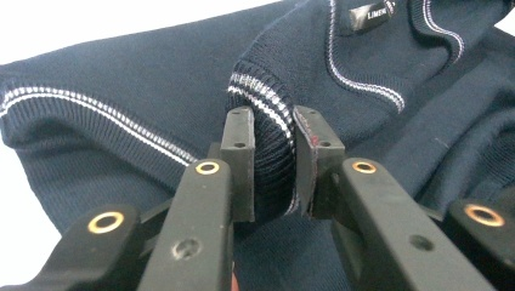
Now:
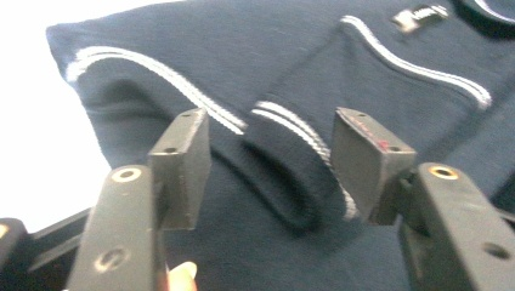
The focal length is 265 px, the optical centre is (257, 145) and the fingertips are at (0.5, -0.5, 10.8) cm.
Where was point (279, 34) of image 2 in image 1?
[217, 61]
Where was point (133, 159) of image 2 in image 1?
[67, 192]
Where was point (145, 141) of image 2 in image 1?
[79, 173]
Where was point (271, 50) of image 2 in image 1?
[208, 76]
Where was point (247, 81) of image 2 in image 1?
[184, 108]
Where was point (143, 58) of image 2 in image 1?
[75, 95]
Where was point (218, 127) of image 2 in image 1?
[154, 154]
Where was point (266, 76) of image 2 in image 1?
[204, 102]
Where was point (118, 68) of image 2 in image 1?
[47, 106]
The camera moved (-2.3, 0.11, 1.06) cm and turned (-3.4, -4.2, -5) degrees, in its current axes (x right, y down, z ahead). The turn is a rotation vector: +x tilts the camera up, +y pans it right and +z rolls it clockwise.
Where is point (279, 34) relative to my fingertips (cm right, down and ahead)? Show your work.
Match in image 1: (217, 61)
Lens distortion: small
With the camera's turn undone = (217, 61) rotated by (3.4, 4.2, 5) degrees = (244, 42)
Parallax in x = 244 - 279 = -35 px
Pixels from centre = 244 - 257 = -13 px
Depth = (focal length * move right - pixels from centre * move ahead) / parallax = (265 * (-2.3) - (-13) * 1.06) / (-35) = (-609.5 - (-13.78)) / (-35) = -595.72 / (-35) = 17.0 cm
Right of the camera = (x - centre x) * depth / focal length = (279 - 257) * 17.0 / 265 = 1.4 cm
Down from the camera = (y - centre y) * depth / focal length = (34 - 145) * 17.0 / 265 = -7.1 cm
Offset = (right, down, depth) - fingertips = (1.4, -7.1, 17.0) - (0.5, -0.5, 10.8) = (0.9, -6.6, 6.2) cm
Between the fingers? no
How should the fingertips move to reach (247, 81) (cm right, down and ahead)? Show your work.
Match in image 1: (184, 108)
Lens distortion: small
With the camera's turn undone = (184, 108) rotated by (3.4, 4.2, 5) degrees = (208, 87)
Parallax in x = 208 - 247 = -39 px
Pixels from centre = 208 - 257 = -49 px
Depth = (focal length * move right - pixels from centre * move ahead) / parallax = (265 * (-2.3) - (-49) * 1.06) / (-39) = (-609.5 - (-51.94)) / (-39) = -557.56 / (-39) = 14.3 cm
Right of the camera = (x - centre x) * depth / focal length = (247 - 257) * 14.3 / 265 = -0.5 cm
Down from the camera = (y - centre y) * depth / focal length = (81 - 145) * 14.3 / 265 = -3.5 cm
Offset = (right, down, depth) - fingertips = (-0.5, -3.5, 14.3) - (0.5, -0.5, 10.8) = (-1.0, -3.0, 3.5) cm
Between the fingers? no
